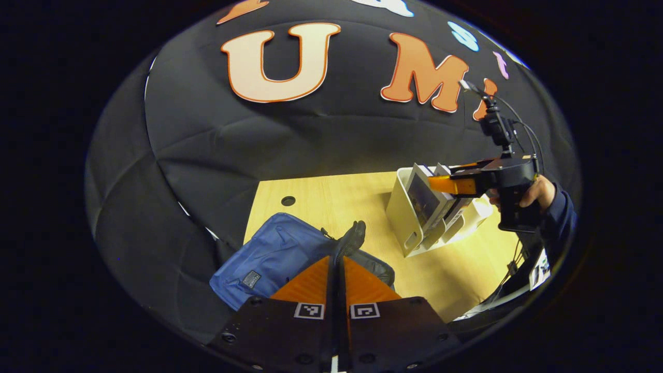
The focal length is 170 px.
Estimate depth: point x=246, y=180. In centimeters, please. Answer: 66.7 cm
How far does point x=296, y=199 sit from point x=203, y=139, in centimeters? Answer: 44.2 cm
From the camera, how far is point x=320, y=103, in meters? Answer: 0.434 m
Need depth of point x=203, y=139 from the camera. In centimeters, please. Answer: 41.7 cm
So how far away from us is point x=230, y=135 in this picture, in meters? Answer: 0.462 m
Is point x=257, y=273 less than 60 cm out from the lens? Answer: yes
